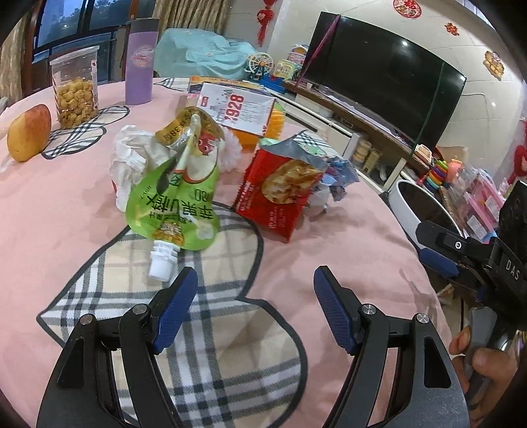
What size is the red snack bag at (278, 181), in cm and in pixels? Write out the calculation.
True size ≈ 7.3 cm
Opposite edges: (257, 224), (298, 145)
Size in pixels = √((298 - 257)² + (224 - 145)²) = 89 px
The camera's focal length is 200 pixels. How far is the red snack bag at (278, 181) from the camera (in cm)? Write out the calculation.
Depth = focal length · true size / size in pixels = 200 · 7.3 / 89 = 16.4 cm
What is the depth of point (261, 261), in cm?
15.7
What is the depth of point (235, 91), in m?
0.19
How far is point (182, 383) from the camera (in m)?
0.08
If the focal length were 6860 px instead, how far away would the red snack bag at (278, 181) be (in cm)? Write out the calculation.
Depth = focal length · true size / size in pixels = 6860 · 7.3 / 89 = 562.7 cm
